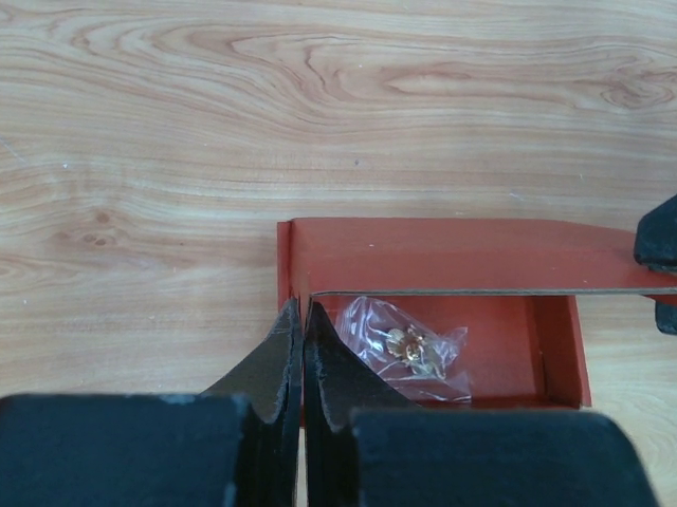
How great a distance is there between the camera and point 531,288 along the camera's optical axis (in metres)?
0.109

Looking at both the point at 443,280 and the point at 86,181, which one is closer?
the point at 443,280

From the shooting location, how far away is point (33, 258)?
190 mm

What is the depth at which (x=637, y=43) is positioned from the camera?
28.0 centimetres

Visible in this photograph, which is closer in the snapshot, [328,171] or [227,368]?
[227,368]

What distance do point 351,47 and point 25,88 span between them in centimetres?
16.3

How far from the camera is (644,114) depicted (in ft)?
0.884

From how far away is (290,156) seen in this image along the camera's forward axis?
0.224 metres

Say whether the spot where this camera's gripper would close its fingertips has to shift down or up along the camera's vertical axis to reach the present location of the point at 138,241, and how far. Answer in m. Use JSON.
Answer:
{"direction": "up", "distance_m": 0.024}

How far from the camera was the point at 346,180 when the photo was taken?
0.226 metres

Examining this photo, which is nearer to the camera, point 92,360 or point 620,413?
point 92,360

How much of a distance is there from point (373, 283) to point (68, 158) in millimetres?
172

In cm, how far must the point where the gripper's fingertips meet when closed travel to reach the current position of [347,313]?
6.2

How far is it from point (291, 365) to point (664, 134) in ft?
0.907

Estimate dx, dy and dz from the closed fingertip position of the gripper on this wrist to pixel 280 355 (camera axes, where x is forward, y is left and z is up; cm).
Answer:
(-5.2, 0.1, -0.3)

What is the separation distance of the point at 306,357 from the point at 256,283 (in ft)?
0.371

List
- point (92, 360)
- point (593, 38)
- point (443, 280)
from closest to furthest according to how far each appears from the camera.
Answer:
point (443, 280), point (92, 360), point (593, 38)

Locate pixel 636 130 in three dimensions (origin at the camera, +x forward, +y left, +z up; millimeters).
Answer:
(266, -166, 69)

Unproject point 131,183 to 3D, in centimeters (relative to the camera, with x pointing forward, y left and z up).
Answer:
(20.6, 9.6, 3.3)

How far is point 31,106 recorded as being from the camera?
0.205 metres

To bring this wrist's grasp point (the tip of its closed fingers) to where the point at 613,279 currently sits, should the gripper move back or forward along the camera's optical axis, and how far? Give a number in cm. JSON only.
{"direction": "back", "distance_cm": 3.4}

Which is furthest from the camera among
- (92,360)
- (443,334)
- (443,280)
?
(443,334)

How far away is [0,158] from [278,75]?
0.137 meters

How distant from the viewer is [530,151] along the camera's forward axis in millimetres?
250

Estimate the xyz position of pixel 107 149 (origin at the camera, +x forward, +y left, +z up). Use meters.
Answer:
(0.207, 0.109, 0.049)

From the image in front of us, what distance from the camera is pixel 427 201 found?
23.2cm

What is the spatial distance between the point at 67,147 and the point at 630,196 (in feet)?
0.946
